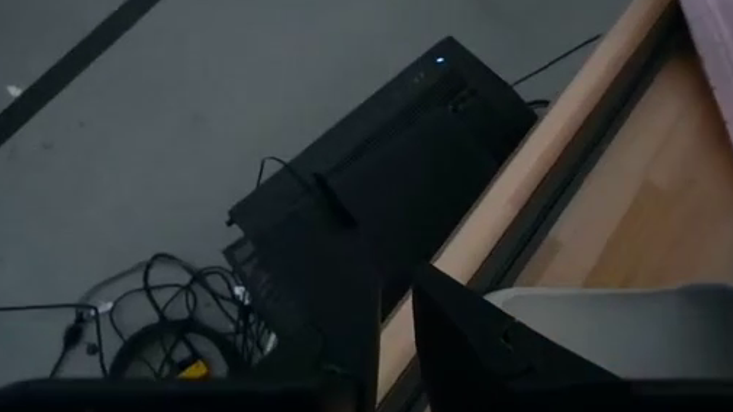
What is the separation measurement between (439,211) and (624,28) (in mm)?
363

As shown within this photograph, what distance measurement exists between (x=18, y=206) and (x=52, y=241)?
0.439ft

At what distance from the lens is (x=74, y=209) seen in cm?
115.3

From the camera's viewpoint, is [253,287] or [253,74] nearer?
[253,287]

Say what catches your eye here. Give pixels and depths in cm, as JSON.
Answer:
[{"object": "black box", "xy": [394, 158], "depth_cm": 69.3}]

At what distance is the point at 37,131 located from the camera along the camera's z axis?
1199 millimetres

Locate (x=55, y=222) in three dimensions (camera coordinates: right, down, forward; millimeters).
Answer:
(-774, 42, 1142)

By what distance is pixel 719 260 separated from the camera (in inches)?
12.59

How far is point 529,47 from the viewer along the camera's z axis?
1353 mm

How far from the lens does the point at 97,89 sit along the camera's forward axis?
1.240 m

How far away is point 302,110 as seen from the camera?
1.257 m

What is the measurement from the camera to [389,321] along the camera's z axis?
290 millimetres

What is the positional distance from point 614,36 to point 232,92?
3.519 feet

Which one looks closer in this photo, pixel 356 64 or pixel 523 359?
pixel 523 359

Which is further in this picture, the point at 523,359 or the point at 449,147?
the point at 449,147

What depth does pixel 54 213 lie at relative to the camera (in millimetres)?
1147

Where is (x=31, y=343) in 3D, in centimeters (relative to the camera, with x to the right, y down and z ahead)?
(-78.6, 32.2, 107.1)

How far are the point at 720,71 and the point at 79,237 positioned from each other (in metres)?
1.263
